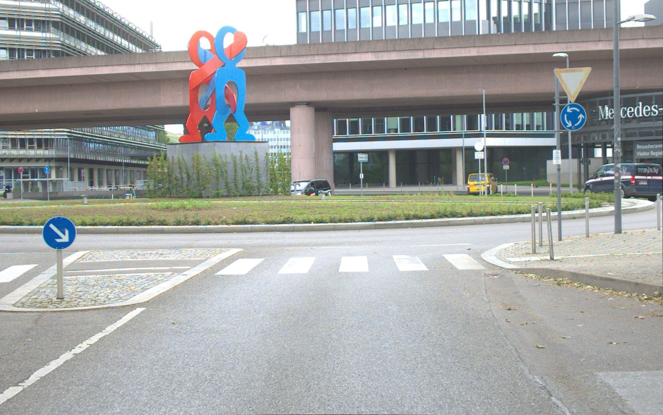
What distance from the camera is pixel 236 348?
10.8 meters

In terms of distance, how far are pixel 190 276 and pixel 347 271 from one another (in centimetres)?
268

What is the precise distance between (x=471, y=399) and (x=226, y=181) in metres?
41.7

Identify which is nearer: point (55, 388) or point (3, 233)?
point (55, 388)

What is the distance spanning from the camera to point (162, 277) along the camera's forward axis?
60.6 feet

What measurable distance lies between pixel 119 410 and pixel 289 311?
5907 millimetres

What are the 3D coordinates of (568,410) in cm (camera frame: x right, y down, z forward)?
(161, 138, 798)

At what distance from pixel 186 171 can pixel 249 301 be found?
36823 mm

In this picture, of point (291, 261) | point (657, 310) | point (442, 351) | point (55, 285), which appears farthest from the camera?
point (291, 261)

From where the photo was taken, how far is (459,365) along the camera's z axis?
987cm

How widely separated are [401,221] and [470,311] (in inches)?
875

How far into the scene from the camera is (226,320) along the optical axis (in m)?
12.9

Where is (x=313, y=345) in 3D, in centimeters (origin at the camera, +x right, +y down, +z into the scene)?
(-14, 130, 1090)

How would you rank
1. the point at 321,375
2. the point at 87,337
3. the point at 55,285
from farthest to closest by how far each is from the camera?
the point at 55,285, the point at 87,337, the point at 321,375

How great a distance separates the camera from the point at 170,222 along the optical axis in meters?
35.3

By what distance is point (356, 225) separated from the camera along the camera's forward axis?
113 ft

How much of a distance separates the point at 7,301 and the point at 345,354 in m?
6.44

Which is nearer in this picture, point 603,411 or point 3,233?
point 603,411

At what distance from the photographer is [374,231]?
111ft

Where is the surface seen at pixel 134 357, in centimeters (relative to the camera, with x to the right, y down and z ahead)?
(-169, 133, 1028)

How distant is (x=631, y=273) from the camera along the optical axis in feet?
54.0

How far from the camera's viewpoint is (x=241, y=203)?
41.4m

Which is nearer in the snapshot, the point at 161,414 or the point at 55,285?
the point at 161,414
